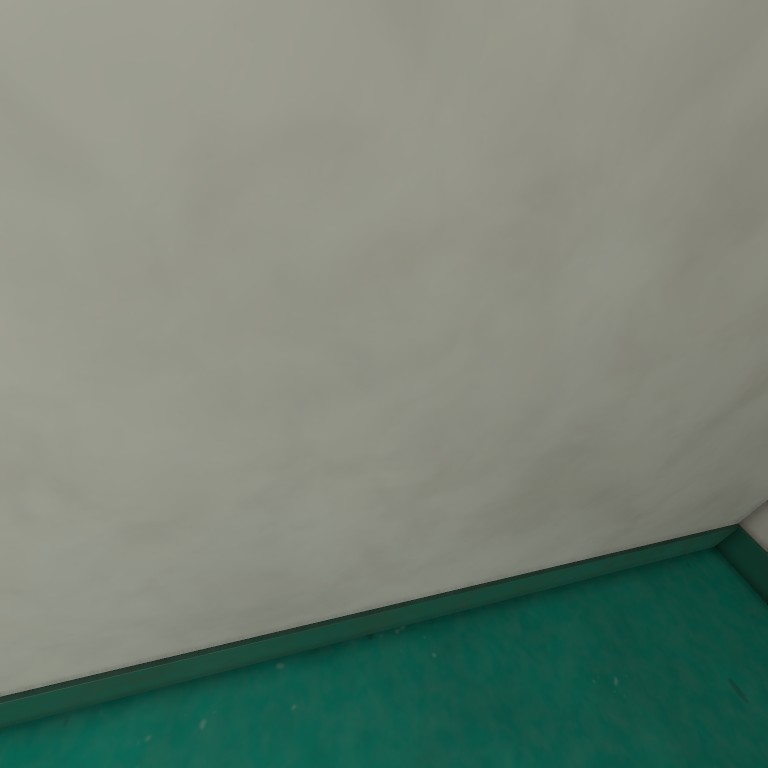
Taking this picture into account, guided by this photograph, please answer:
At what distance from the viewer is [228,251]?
34.3 centimetres

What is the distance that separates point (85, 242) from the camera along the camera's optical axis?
310 mm

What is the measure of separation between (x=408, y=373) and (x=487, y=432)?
7.68 inches

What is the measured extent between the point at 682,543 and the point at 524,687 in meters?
0.682

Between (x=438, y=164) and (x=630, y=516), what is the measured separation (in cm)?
100.9

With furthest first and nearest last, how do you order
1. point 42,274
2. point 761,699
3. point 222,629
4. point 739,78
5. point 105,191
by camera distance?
1. point 761,699
2. point 222,629
3. point 739,78
4. point 42,274
5. point 105,191

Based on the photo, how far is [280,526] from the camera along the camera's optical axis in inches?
24.49

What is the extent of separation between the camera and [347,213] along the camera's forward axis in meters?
0.350

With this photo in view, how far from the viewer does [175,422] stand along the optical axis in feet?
1.449

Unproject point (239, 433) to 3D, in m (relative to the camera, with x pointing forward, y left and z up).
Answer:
(0.478, 0.167, -0.057)

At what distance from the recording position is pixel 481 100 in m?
0.323

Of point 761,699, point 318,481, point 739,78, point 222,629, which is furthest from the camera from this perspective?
point 761,699

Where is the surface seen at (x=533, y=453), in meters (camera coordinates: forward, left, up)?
(0.690, -0.250, -0.116)

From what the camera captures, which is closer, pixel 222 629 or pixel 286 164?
pixel 286 164

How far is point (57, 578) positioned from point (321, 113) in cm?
65.6

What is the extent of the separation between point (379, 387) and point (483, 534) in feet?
1.665

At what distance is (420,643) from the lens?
39.60 inches

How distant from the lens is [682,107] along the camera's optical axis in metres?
0.372

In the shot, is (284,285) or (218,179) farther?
(284,285)

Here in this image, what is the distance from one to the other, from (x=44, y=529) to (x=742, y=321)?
0.981 meters

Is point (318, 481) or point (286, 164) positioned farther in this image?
point (318, 481)

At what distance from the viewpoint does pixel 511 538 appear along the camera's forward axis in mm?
895

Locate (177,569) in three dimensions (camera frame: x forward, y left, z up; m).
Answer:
(0.619, 0.310, -0.279)
